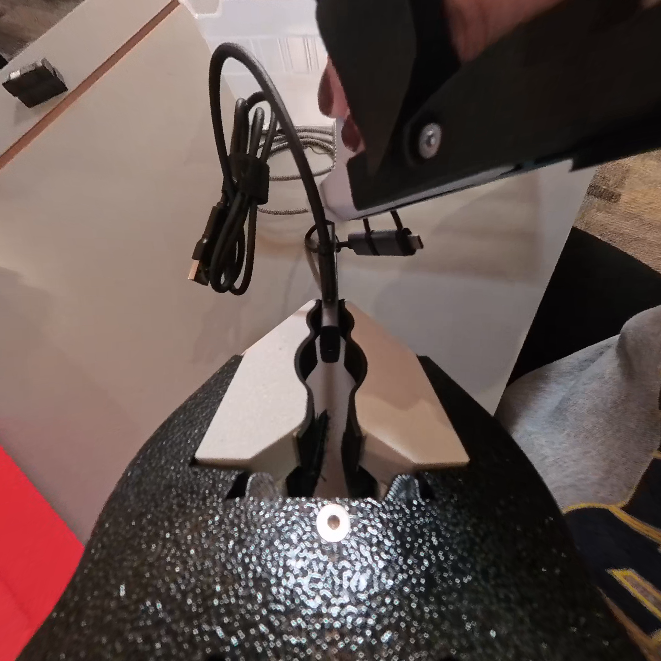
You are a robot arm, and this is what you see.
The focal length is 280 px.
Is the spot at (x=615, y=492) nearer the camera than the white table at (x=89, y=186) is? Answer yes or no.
Yes.

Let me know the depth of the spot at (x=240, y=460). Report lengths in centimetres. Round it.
About 6 centimetres.

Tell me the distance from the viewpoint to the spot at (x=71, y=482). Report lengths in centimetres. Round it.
About 20 centimetres.

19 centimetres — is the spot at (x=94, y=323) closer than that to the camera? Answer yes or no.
No.

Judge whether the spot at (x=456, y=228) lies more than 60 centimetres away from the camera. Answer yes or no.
No.

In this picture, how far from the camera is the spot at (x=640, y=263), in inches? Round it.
About 13 inches.

